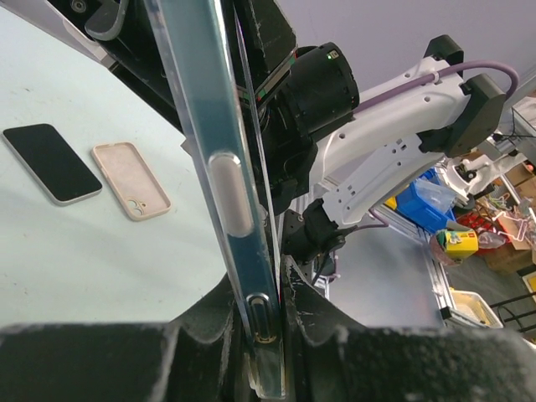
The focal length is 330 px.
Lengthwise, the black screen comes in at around 141 millimeters.
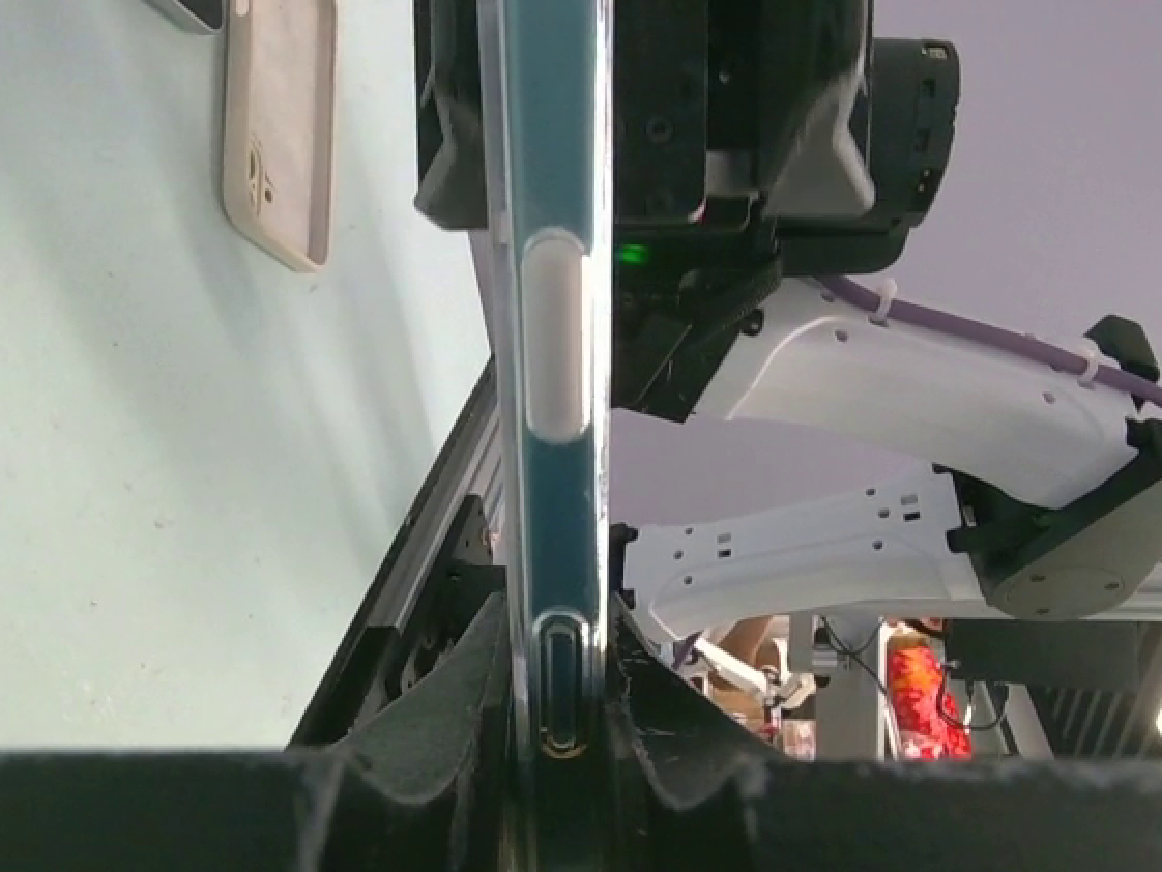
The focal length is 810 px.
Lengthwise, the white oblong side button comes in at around 22 millimeters.
